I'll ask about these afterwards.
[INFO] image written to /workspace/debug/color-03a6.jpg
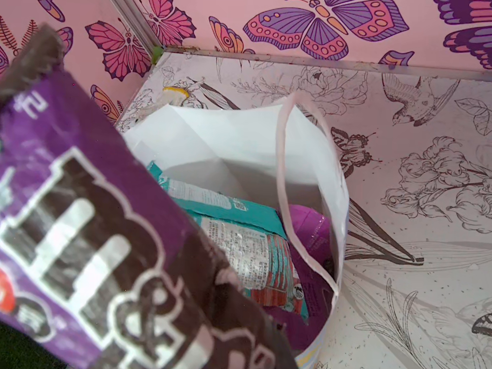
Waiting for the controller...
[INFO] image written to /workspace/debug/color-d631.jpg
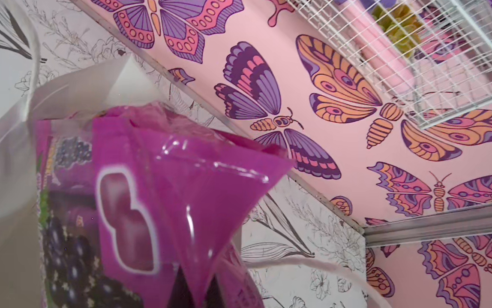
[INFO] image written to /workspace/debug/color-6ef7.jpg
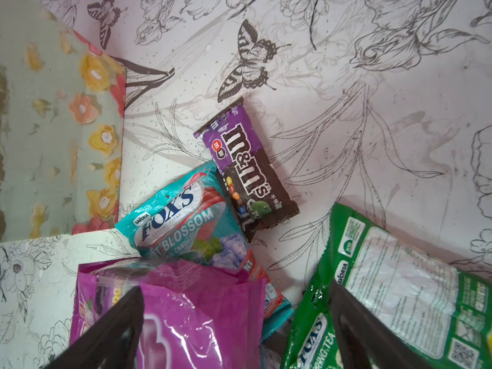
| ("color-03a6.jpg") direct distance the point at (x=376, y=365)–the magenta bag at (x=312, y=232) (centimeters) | 18 |
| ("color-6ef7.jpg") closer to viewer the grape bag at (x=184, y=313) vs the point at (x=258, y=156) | grape bag at (x=184, y=313) |
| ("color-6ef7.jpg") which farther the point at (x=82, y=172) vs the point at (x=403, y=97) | point at (x=82, y=172) |
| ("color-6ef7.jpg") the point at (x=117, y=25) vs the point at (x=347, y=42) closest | point at (x=347, y=42) |
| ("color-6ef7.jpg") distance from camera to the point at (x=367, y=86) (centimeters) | 19 |
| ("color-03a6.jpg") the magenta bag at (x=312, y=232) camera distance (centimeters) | 32 |
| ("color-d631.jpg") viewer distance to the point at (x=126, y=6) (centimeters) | 48 |
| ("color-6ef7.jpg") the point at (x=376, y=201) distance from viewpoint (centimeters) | 18 |
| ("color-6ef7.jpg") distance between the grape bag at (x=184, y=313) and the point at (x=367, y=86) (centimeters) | 22 |
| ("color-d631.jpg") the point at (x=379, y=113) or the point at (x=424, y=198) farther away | point at (x=424, y=198) |
